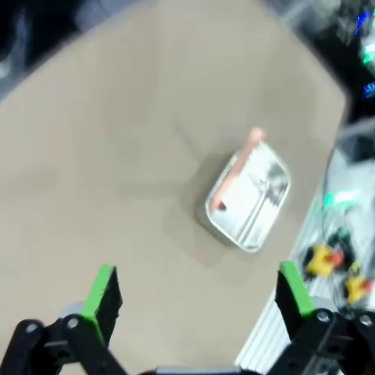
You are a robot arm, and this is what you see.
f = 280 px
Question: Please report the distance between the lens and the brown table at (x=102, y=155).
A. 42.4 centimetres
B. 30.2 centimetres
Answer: A

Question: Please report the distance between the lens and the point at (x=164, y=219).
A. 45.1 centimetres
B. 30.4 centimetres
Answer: A

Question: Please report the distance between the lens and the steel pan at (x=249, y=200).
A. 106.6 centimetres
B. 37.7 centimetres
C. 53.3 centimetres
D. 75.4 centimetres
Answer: C

